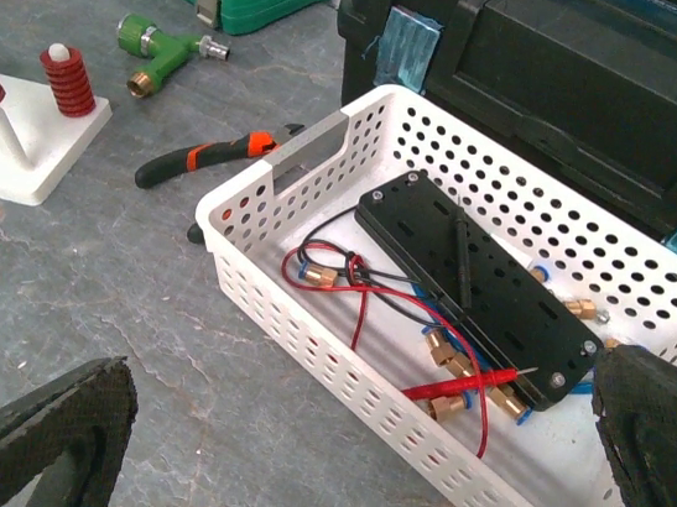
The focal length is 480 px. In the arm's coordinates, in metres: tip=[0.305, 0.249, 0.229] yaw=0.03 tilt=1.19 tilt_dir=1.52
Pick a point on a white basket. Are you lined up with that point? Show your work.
White basket: pixel (672, 309)
Where the gripper would land if it went straight down: below the image
Offset right in the image ≈ 0.254 m
Offset up in the image ≈ 0.129 m
Image right, in the arm's axes = (cos(yaw), sin(yaw)) = (cos(0.03), sin(0.03)) = (1.000, 0.030)
Image up, in the arm's axes = (-sin(yaw), cos(yaw)) = (-0.030, 1.000)
Move = offset right × image right + offset up × image up = 0.254 × (1.000, 0.030) + 0.129 × (-0.030, 1.000) = (0.250, 0.137) m
New position = tip + move = (0.305, 0.249) + (0.250, 0.137) = (0.555, 0.386) m
Distance to move = √(0.250² + 0.137²) = 0.285 m
Lined up (within 0.02 m)? 0.285 ≥ 0.02, so no
